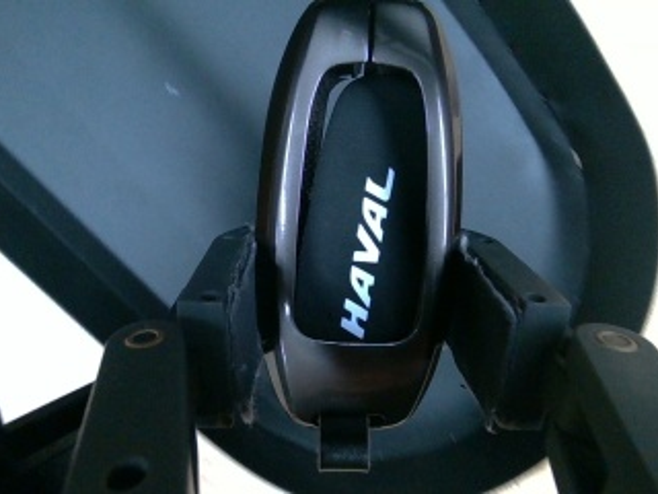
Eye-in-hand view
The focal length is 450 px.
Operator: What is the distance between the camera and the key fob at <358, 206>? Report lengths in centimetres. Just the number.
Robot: 8.1
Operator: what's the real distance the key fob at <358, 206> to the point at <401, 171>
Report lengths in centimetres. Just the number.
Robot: 1.0
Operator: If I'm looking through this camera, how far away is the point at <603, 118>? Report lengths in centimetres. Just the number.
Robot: 14.5
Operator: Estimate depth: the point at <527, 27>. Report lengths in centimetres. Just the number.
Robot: 14.2
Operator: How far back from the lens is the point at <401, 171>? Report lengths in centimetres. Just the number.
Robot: 8.0
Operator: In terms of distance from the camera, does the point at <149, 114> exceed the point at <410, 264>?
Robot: yes
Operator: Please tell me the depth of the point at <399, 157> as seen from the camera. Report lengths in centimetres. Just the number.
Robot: 7.9
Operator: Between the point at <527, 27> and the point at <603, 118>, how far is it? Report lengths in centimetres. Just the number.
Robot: 3.8
